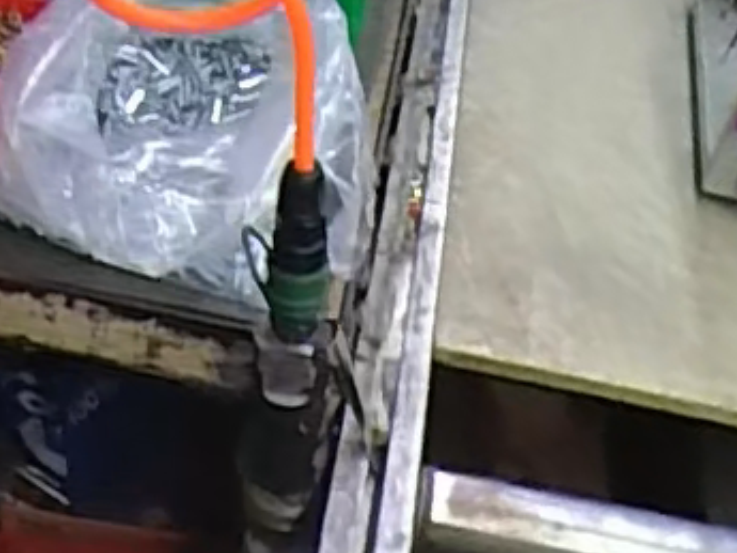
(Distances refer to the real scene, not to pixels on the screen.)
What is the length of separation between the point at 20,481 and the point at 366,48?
44.2cm

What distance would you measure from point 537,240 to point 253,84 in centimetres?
21.3

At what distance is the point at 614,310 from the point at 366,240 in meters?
0.15

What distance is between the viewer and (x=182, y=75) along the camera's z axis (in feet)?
2.54

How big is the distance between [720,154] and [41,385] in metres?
0.54

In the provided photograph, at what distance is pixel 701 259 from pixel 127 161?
36.6 cm

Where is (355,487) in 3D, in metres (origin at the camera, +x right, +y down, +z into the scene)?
(-0.006, 0.099, 0.569)

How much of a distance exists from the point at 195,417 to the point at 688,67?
47.5 cm

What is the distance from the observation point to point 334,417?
0.60 metres

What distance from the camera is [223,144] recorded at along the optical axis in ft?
2.22

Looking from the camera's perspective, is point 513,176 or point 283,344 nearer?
point 283,344

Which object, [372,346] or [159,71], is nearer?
[372,346]

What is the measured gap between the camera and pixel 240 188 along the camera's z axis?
0.65 m

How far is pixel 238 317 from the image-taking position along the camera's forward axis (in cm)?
63.2

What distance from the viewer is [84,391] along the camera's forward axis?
94.3 cm

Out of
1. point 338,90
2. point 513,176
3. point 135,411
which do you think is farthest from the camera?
point 135,411

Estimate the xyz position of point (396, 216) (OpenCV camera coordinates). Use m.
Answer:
(0.017, -0.037, 0.751)

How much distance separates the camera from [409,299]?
0.68 metres

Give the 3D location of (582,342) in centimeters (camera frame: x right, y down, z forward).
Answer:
(11.9, 3.7, 68.5)

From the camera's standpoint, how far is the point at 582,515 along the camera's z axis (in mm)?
605

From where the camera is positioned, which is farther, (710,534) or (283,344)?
(710,534)

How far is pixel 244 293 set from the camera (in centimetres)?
64.6

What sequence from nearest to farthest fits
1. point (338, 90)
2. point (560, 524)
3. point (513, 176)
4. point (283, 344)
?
point (283, 344)
point (560, 524)
point (338, 90)
point (513, 176)
